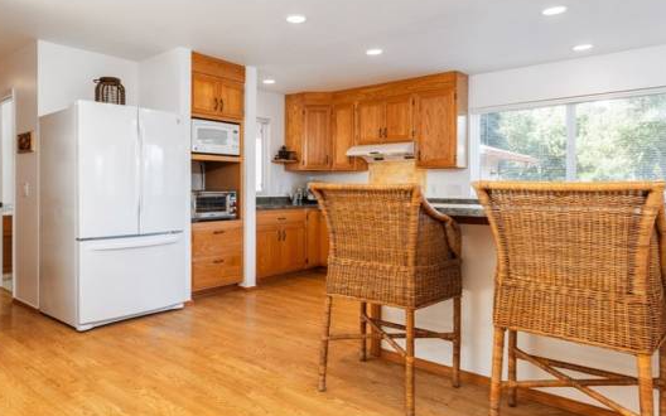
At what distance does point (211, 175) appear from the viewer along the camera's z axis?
486cm

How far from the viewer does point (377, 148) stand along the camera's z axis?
18.2ft

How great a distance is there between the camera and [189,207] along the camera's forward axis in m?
4.12

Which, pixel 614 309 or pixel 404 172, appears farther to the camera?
pixel 404 172

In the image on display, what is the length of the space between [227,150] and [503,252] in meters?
3.15

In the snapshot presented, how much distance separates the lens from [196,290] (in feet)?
13.8

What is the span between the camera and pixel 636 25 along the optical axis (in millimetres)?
3829

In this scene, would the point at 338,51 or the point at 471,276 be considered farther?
the point at 338,51

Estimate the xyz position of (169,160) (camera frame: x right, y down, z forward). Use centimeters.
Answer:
(-139, -40, 377)

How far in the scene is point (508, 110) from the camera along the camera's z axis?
5185 millimetres

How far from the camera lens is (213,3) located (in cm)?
294

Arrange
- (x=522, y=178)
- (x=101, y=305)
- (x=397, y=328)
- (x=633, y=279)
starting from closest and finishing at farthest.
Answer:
(x=633, y=279)
(x=397, y=328)
(x=101, y=305)
(x=522, y=178)

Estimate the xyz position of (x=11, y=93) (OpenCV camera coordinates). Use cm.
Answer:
(-300, -107, 390)

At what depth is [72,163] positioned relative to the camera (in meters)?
3.16

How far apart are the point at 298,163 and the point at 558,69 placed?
306 cm

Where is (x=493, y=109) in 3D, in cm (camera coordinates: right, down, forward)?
(168, -108, 523)

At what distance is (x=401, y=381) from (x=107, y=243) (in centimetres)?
225

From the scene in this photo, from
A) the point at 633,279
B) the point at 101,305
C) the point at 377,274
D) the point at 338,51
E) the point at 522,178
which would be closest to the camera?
the point at 633,279

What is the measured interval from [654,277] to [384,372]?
1.45 m

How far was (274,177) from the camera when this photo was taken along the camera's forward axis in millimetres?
6145

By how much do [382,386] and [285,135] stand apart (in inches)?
168

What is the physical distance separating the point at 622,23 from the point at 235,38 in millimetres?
2958

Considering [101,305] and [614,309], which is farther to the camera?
[101,305]
